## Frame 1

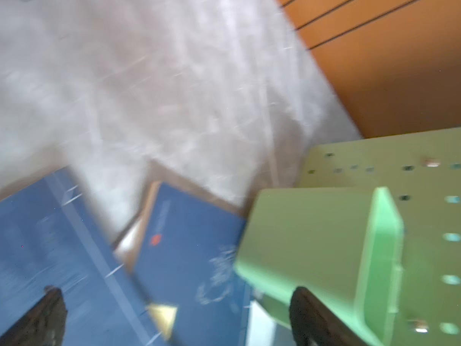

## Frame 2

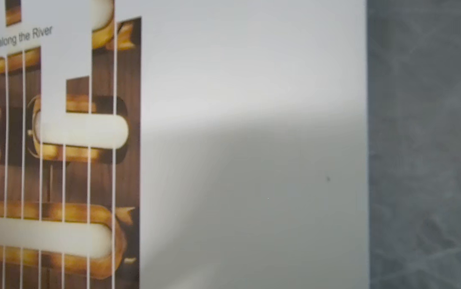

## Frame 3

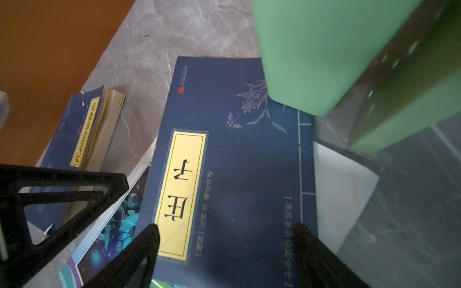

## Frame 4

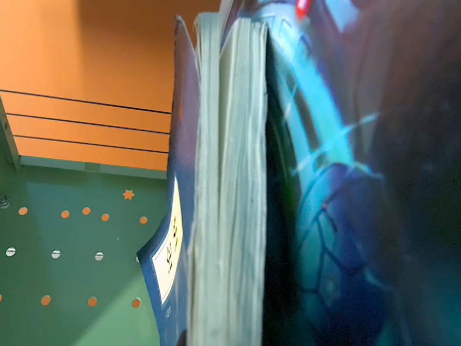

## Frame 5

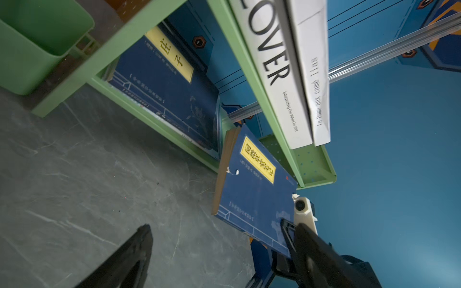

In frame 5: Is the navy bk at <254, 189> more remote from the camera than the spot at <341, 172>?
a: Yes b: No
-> b
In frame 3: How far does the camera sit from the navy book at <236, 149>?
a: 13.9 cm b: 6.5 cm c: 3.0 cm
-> a
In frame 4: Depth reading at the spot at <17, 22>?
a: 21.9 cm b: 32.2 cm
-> b
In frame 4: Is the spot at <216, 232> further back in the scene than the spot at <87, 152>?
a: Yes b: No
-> b
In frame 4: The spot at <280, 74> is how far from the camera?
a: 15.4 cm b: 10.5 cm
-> b
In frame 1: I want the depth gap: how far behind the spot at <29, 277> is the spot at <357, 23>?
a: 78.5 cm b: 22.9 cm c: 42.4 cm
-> b
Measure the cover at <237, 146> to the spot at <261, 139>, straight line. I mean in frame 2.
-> 0.8 cm
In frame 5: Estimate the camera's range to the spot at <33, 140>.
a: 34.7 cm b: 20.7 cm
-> b
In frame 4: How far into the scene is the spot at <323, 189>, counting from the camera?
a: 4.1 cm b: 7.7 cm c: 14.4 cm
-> b
